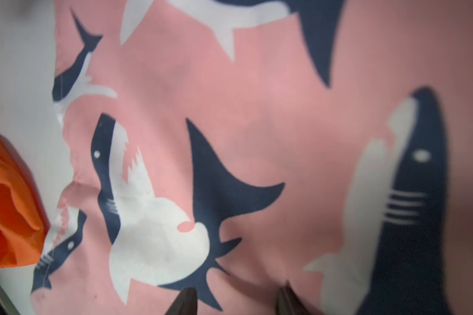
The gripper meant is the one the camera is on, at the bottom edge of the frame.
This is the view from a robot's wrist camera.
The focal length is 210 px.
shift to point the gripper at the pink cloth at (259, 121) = right 0.01 meters, up 0.07 meters
